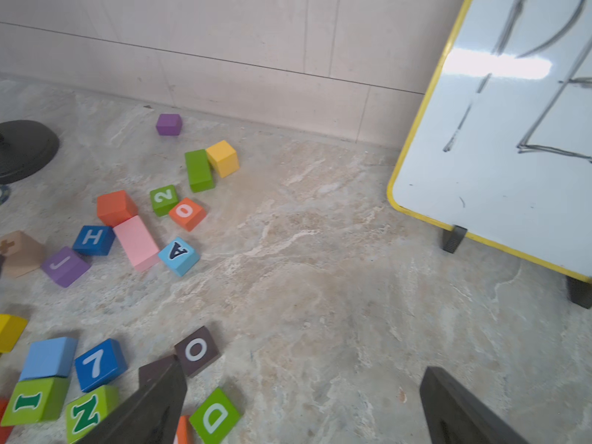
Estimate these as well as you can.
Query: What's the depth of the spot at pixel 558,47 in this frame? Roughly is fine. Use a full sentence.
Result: From the lens, the spot at pixel 558,47 is about 0.21 m away.
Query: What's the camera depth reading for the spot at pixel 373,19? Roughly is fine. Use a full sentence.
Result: From the viewpoint of this photo, the spot at pixel 373,19 is 0.31 m away.
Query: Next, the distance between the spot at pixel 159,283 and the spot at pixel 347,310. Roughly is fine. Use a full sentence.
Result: Going straight from the spot at pixel 159,283 to the spot at pixel 347,310 covers 0.21 m.
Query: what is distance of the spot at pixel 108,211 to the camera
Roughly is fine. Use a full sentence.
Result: In camera coordinates, the spot at pixel 108,211 has a depth of 0.29 m.
